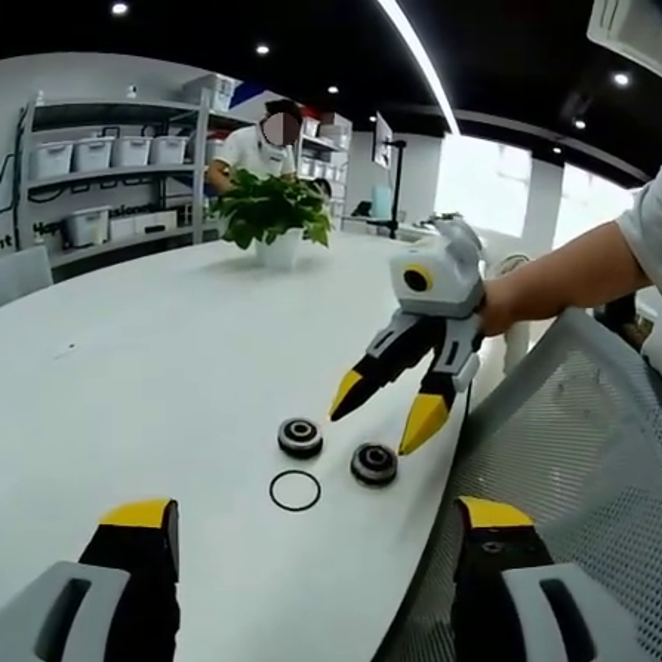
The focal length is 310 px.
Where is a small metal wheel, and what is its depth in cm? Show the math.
Location: (299, 436)
Edge pixels: (277, 438), (322, 438)
Size in the image = 322 − 277 = 45 px
Real size ≈ 4.2 cm
Distance from the camera = focal length × real size / size in the image = 310 × 4.2 / 45 = 28.9 cm
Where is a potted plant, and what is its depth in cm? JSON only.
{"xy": [273, 214], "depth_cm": 81.5}
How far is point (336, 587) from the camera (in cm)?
17.9
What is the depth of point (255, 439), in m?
0.306
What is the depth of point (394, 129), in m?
4.523
